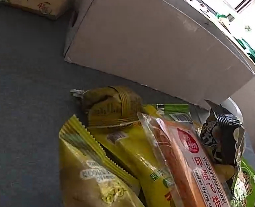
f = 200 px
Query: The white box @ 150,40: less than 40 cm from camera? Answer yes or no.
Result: Yes
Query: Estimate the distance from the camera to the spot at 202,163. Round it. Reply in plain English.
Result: Its depth is about 17 cm.
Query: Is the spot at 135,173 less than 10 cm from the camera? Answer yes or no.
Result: No
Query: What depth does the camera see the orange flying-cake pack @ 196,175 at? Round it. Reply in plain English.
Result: I'd say 16 cm.
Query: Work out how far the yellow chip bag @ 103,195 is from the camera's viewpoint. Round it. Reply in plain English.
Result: Close to 9 cm.
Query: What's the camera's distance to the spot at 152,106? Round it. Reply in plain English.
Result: It's about 24 cm away.
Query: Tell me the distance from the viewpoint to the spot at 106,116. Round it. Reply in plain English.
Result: Roughly 17 cm from the viewpoint.
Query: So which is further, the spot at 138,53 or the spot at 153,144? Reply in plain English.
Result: The spot at 138,53, by depth.
